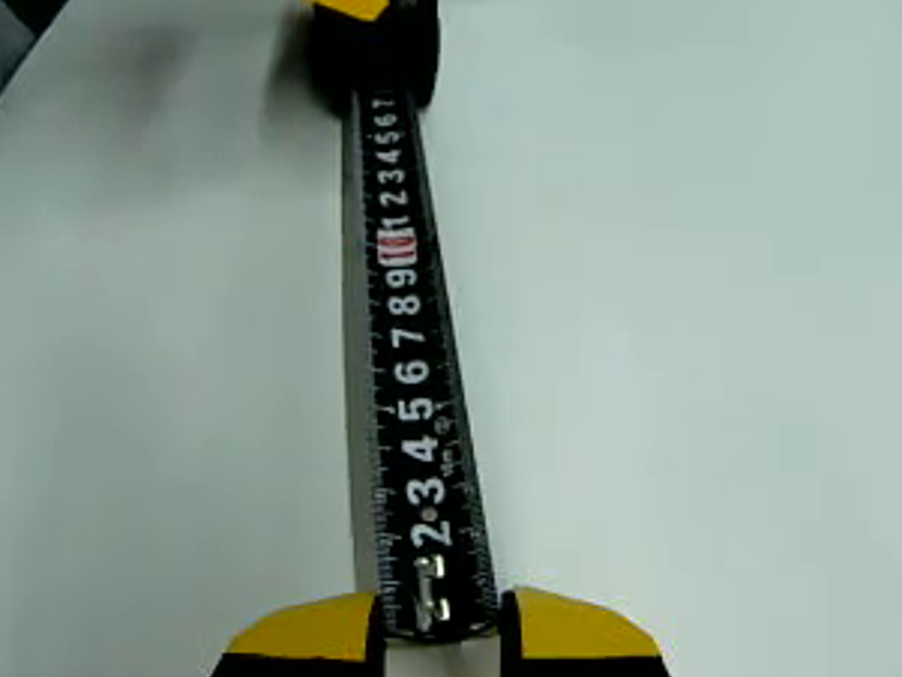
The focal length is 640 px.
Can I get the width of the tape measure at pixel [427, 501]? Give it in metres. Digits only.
0.024

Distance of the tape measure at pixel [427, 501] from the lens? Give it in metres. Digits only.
0.124

